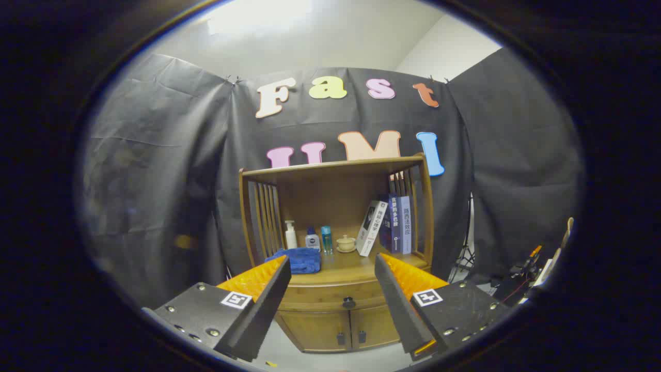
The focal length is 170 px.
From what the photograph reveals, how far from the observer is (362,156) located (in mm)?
854

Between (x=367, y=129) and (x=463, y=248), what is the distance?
127.1 centimetres

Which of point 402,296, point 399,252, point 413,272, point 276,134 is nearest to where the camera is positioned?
point 402,296

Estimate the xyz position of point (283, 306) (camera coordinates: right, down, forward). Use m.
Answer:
(-0.160, 0.414, 0.401)

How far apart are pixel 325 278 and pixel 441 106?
142.5 centimetres

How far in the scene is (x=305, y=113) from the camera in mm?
847

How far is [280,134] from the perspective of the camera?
833 mm

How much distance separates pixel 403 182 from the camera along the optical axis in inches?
24.58

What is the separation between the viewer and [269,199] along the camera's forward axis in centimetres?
63.5

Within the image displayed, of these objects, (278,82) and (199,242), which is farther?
(278,82)

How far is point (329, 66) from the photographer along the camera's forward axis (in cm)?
88.1

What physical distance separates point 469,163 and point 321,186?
1.071 metres

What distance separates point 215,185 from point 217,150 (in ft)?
0.720

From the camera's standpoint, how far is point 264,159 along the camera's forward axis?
2.692 ft

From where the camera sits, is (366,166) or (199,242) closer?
(366,166)

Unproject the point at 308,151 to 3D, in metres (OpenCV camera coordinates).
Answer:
(-0.129, -0.243, 0.839)

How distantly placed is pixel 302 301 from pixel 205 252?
0.584 metres

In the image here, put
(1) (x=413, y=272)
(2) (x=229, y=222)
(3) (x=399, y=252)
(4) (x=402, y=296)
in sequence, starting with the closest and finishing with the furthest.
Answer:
(4) (x=402, y=296)
(1) (x=413, y=272)
(3) (x=399, y=252)
(2) (x=229, y=222)

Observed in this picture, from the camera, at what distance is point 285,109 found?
0.839 meters

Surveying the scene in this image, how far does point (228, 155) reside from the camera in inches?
29.96

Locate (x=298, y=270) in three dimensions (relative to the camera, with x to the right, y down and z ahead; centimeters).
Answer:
(-11.1, 28.4, 47.9)

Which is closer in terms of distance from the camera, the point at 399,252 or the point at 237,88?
the point at 399,252

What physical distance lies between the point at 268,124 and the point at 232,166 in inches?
13.12
